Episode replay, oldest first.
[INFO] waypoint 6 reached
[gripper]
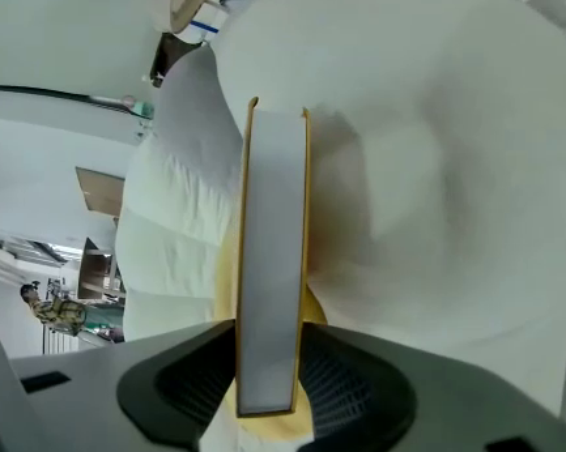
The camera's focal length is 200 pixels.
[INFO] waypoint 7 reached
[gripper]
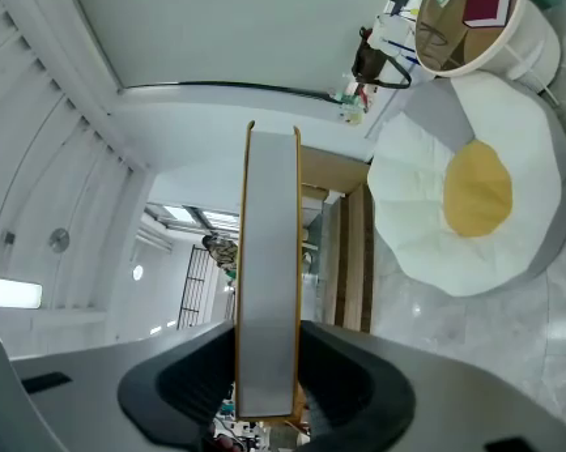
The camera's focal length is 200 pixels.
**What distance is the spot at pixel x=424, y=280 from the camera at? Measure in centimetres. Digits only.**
74.1

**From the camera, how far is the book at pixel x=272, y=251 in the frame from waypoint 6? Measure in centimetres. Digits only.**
9.6

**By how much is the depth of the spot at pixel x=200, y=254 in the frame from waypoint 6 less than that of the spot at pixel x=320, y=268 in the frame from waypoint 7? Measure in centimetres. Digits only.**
194.6

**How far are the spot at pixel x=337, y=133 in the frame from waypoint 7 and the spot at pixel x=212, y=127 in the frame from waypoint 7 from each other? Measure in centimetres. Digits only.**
117.9

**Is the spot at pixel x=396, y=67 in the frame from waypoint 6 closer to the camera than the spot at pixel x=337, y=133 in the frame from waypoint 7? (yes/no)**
yes

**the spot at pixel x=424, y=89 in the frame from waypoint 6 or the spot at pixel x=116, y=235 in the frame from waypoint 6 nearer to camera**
spot at pixel x=424, y=89 in the frame from waypoint 6

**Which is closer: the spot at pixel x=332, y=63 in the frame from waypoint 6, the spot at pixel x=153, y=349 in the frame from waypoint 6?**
spot at pixel x=153, y=349 in the frame from waypoint 6

